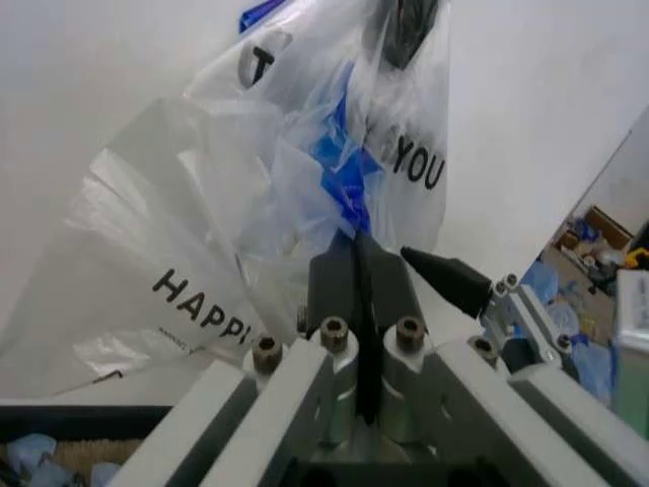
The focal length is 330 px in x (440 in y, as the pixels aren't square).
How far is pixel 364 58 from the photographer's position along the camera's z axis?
0.298 meters

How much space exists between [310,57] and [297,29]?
0.020 meters

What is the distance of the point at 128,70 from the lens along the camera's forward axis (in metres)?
0.275

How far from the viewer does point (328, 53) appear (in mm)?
288

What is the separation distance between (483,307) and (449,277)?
0.083ft

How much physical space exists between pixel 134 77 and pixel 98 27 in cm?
3.4

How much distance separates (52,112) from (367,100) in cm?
27.1

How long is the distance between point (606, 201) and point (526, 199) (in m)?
3.975

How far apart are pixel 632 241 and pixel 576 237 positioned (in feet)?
1.693

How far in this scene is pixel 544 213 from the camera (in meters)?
0.574

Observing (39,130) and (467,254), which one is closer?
(39,130)

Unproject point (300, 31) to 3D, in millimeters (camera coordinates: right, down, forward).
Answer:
(-19, -135, 278)

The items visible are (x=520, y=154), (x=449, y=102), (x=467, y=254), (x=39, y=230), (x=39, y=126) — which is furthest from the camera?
(x=467, y=254)

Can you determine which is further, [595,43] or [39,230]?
[595,43]

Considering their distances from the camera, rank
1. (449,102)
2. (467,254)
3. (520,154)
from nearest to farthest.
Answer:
(449,102) → (520,154) → (467,254)

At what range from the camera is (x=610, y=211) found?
3.474 m

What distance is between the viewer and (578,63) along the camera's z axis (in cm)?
43.7

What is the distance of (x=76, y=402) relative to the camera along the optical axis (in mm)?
417

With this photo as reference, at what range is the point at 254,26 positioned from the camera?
10.94 inches

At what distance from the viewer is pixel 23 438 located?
1.321ft

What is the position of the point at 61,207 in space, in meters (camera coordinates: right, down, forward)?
(-0.246, -0.026, 0.306)

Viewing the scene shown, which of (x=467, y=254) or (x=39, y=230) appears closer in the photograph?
(x=39, y=230)

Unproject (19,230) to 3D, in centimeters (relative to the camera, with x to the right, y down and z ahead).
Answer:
(-28.3, -0.9, 30.4)
